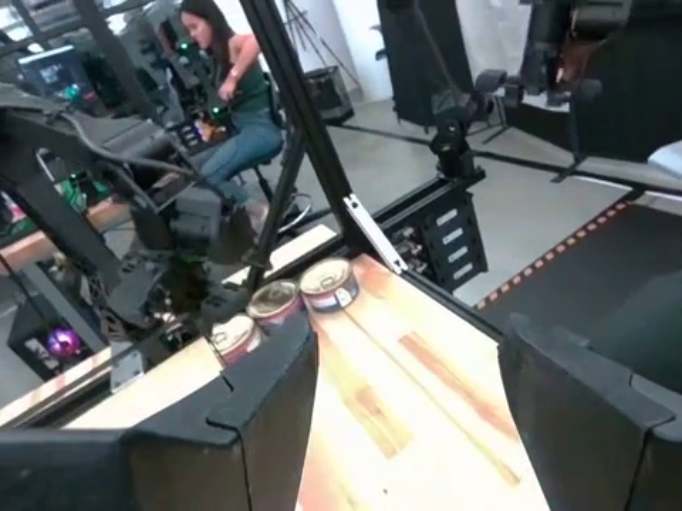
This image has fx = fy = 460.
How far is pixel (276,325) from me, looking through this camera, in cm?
69.5 cm.
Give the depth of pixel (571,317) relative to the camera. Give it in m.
1.623 m.
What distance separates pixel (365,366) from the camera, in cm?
56.6 cm.
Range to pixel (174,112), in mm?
2389 mm.
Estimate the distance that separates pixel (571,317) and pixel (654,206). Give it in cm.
77.9 cm.
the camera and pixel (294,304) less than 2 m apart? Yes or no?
Yes.
